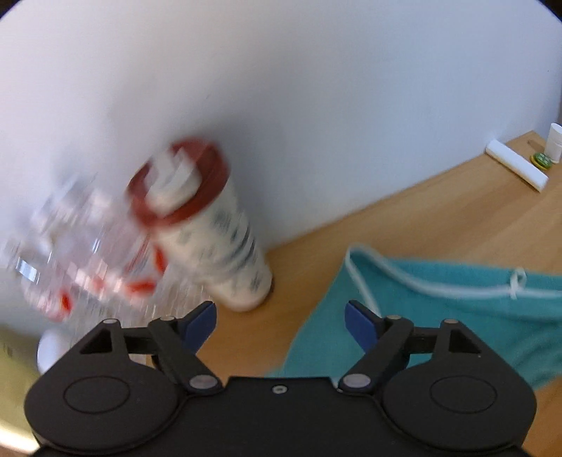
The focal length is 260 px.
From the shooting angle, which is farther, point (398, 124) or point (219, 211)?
point (398, 124)

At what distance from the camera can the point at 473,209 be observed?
30.3 cm

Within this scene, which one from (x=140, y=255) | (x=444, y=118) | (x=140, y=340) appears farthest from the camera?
(x=444, y=118)

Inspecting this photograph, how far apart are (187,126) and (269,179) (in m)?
0.105

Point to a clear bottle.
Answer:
[84, 253]

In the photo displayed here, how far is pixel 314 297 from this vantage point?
30.3cm

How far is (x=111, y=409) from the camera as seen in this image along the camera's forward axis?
0.039m

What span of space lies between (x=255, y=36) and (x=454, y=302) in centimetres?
33.1

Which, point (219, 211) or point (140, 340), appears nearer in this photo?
point (140, 340)

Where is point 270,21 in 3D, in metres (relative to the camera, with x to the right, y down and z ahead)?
(-0.009, -0.181, 0.164)

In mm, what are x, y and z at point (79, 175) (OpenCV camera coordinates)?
(-207, -63, 205)

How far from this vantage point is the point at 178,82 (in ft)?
0.597

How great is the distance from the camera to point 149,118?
0.196 m

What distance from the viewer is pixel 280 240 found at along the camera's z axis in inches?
13.87

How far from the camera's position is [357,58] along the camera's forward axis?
20.4 cm

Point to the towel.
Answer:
(456, 316)

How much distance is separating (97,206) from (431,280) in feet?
1.275

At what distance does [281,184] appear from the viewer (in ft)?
0.948

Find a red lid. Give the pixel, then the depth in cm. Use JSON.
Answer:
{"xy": [215, 169], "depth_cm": 19.2}

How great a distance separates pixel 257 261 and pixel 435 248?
21.9cm
